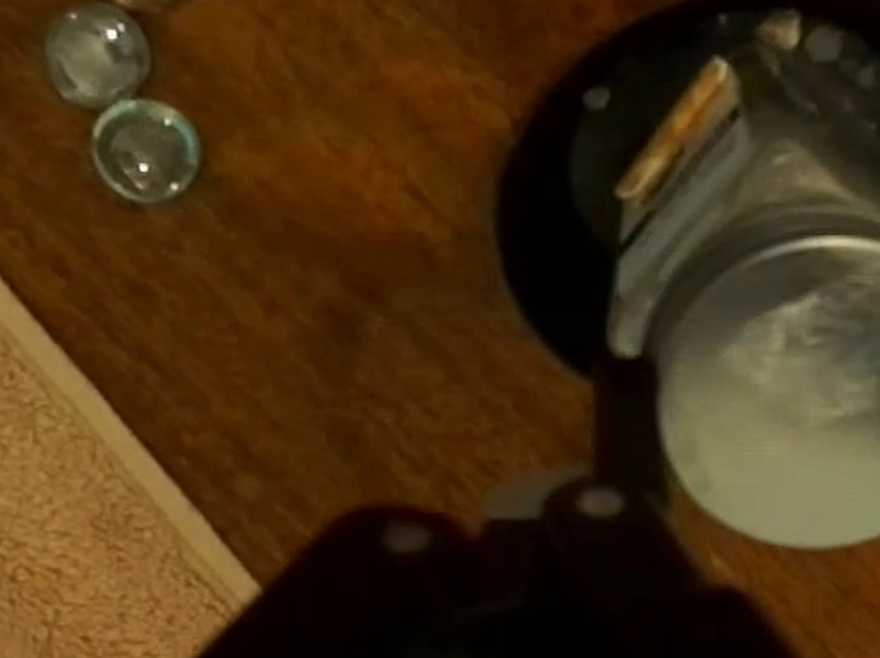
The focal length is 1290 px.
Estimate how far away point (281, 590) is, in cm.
11.0
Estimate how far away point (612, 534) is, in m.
0.12
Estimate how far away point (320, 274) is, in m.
0.27
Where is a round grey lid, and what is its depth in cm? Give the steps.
Location: (824, 357)
Opposite edges: (812, 229), (839, 545)
Span in the image = sqrt((839 - 812)^2 + (545 - 229)^2) = 317 px
True span ≈ 4.2 cm
Depth = focal length * true span / span in the image = 1290 * 4.2 / 317 = 17.1 cm
